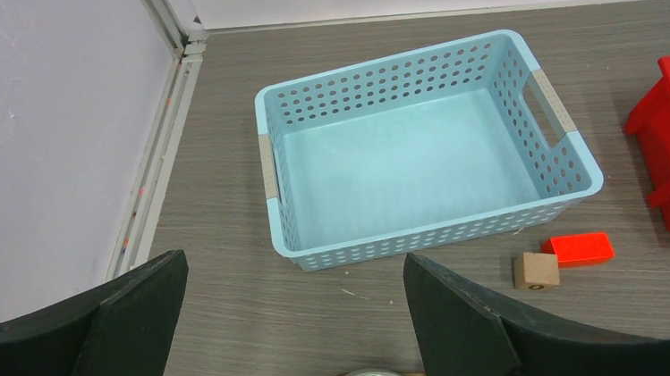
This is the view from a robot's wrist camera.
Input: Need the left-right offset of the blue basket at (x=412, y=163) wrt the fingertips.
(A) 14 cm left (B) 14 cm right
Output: B
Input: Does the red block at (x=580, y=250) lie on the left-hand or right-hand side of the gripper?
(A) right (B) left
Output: A
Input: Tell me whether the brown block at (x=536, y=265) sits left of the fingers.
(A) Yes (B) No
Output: B
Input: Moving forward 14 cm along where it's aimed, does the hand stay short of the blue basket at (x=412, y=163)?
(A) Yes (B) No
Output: A
